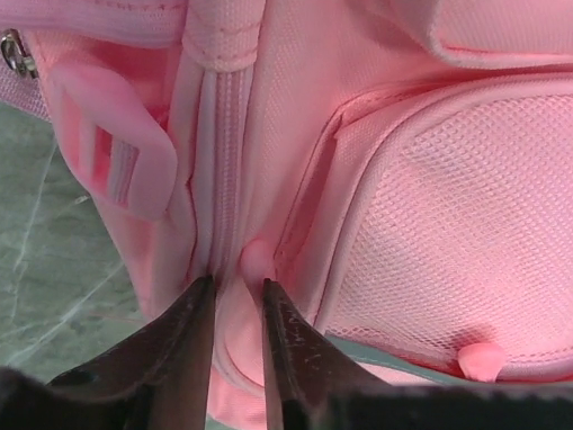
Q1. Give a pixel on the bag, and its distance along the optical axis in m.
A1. (x=516, y=207), 0.149 meters

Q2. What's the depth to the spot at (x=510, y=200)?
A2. Maybe 0.147 meters.

